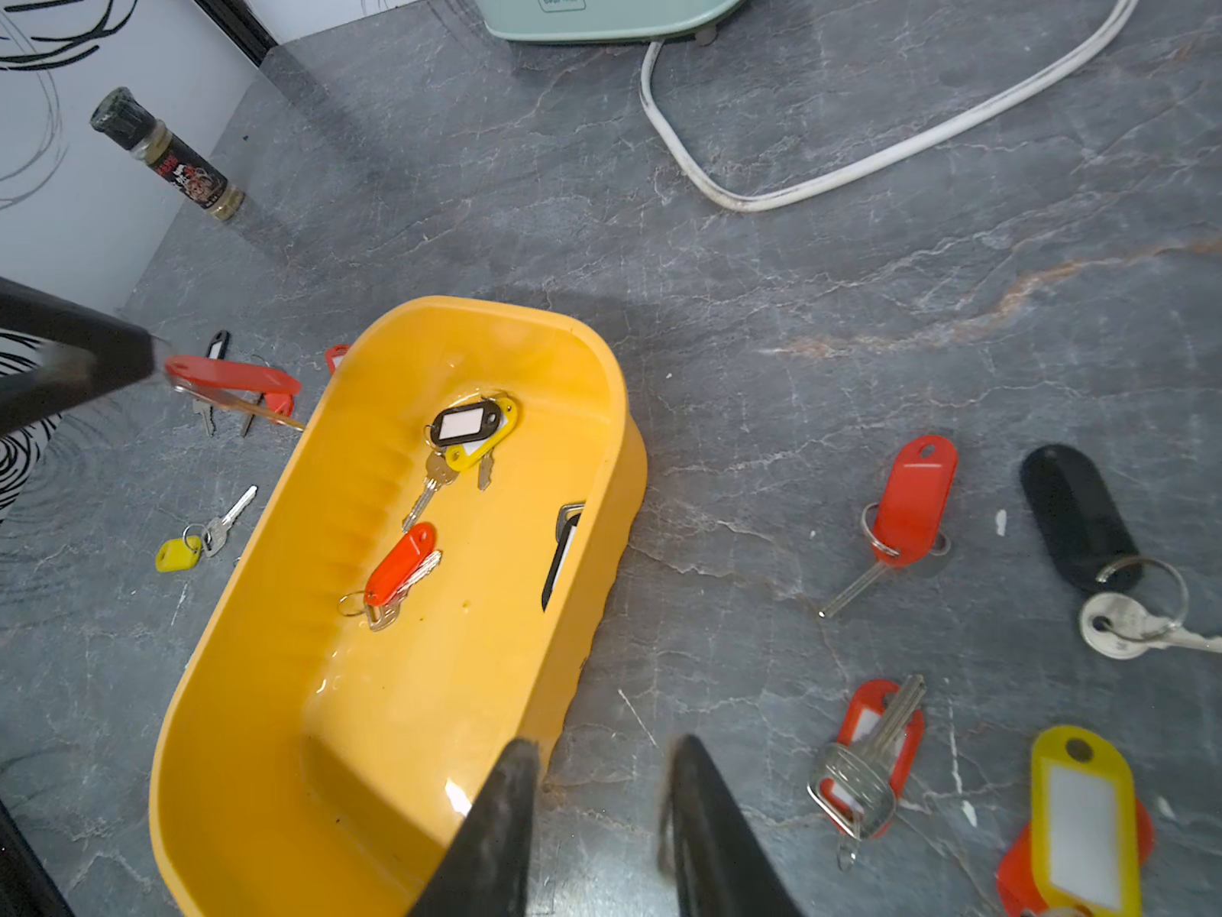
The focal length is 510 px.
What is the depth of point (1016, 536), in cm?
18.0
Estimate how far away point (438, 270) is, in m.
0.358
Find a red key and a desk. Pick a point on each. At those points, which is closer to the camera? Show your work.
Red key: pixel (401, 563), depth ≈ 27.7 cm
Desk: pixel (916, 277), depth ≈ 22.4 cm
Comparison: 22.4 < 27.7
Closer to the camera: desk
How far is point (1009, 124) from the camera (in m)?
0.230
